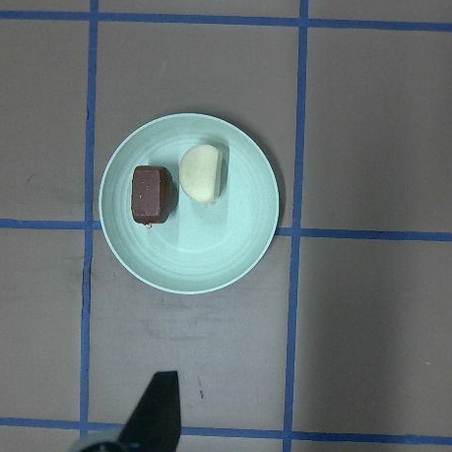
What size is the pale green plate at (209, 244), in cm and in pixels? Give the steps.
Actual size: about 19.9 cm
Edges: (189, 114), (189, 293)
Apparent size = 293 - 114 = 179 px
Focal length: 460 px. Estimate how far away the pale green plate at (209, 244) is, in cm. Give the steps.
Depth = focal length * actual size / apparent size = 460 * 19.9 / 179 = 51.1 cm
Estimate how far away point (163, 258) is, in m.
0.526
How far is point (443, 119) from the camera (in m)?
0.524
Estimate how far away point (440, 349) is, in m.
0.531
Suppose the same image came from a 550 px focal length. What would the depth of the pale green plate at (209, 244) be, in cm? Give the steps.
Depth = focal length * actual size / apparent size = 550 * 19.9 / 179 = 61.1 cm
